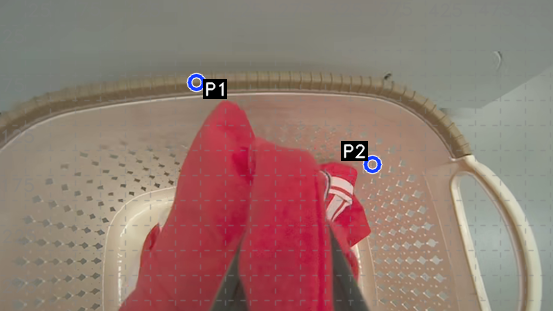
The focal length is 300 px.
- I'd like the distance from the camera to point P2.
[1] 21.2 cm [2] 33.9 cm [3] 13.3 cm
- [1]
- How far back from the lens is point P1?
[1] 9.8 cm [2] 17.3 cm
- [2]
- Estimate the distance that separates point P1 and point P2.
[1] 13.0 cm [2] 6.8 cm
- [1]
